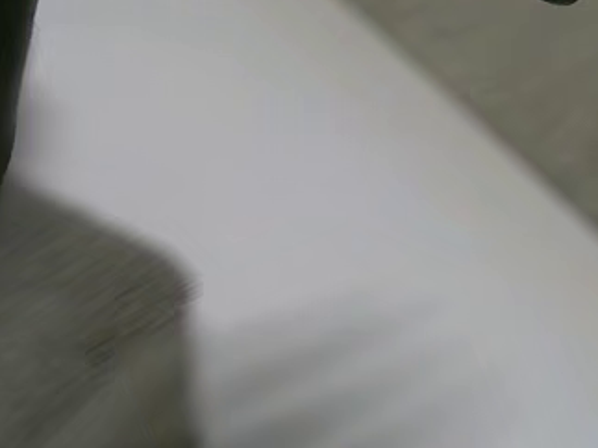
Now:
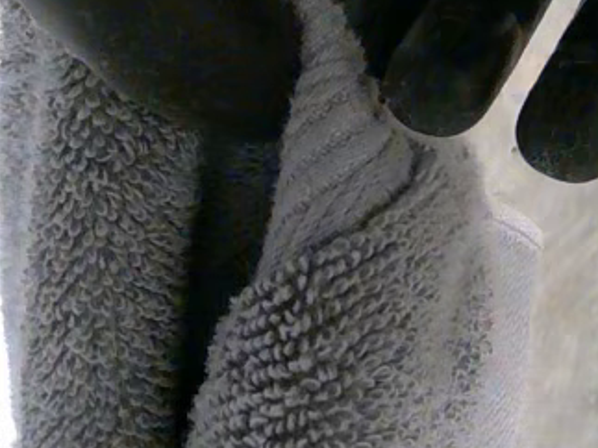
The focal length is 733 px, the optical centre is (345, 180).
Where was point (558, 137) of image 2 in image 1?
moved
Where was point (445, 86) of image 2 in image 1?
moved
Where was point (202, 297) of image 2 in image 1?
out of view
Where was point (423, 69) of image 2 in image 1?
moved
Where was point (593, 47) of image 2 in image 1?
moved
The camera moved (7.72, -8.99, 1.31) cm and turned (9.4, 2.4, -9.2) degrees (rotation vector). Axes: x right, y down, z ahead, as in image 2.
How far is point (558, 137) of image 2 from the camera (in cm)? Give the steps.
Match in image 1: it moved, so can't triangulate
Depth ≈ 11.0 cm
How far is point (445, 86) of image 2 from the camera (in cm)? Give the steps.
Match in image 1: it moved, so can't triangulate
Depth ≈ 10.7 cm
